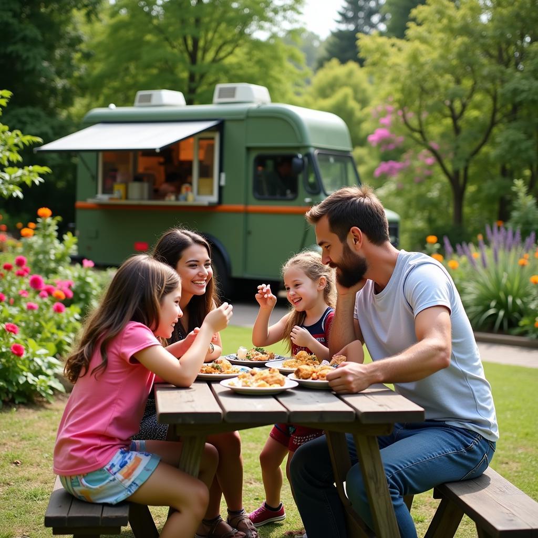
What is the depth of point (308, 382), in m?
2.912
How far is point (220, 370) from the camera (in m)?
3.204
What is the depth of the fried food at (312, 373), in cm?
296.9
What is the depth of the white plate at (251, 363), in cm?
355.1
